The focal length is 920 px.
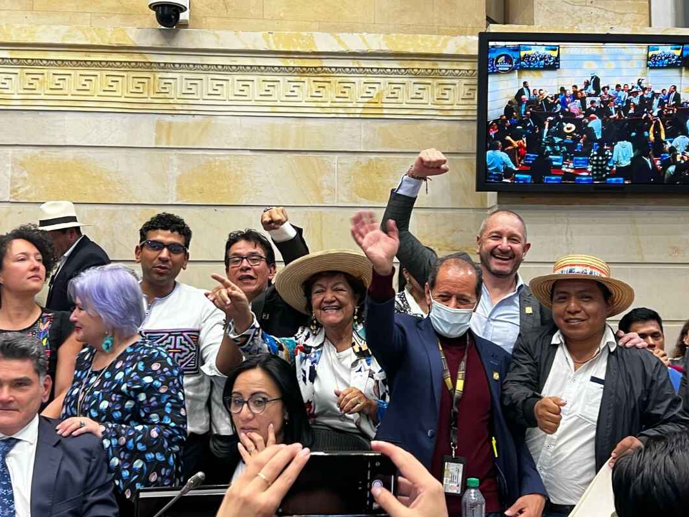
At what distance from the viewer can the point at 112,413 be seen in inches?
148

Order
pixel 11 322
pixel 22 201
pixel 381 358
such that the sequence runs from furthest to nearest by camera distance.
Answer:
1. pixel 22 201
2. pixel 11 322
3. pixel 381 358

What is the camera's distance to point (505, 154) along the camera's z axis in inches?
297

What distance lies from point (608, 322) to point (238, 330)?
434 centimetres

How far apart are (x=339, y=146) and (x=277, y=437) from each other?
4443mm

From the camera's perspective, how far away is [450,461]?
366 cm

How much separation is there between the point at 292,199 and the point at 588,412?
4.20 m

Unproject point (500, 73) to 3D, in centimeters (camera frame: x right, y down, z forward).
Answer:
(127, -151, 755)

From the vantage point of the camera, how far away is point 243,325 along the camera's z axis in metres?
4.07

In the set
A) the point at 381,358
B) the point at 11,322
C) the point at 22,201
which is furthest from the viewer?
the point at 22,201

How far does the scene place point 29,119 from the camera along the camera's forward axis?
24.8ft

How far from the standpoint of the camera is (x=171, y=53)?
768 centimetres

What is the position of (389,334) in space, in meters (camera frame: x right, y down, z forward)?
(0.18, 0.30, 3.66)

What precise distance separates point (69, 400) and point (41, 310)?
0.95 metres

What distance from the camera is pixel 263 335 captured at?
4140 millimetres

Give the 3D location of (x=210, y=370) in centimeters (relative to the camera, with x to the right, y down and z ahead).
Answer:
(-63, 52, 432)

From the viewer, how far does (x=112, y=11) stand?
7886 millimetres

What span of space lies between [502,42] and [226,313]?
172 inches

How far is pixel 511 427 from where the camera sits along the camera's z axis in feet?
12.9

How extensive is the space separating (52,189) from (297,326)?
354 centimetres

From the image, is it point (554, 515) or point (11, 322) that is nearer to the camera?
point (554, 515)

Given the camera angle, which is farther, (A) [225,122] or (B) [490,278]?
(A) [225,122]

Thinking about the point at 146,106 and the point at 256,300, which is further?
the point at 146,106
